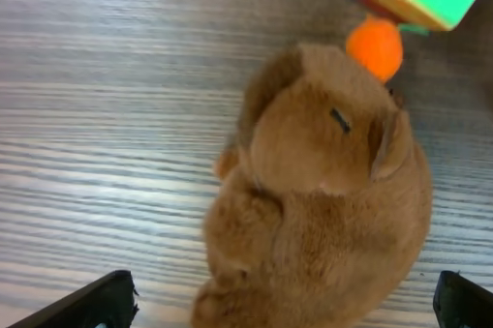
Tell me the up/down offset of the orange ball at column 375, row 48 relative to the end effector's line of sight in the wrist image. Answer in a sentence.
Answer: That's 6.4 cm up, gripper frame.
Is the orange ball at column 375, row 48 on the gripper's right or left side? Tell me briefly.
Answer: Easy: right.
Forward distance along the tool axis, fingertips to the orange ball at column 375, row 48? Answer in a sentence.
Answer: It's 4.3 cm.
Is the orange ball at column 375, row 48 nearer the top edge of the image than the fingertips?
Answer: Yes.
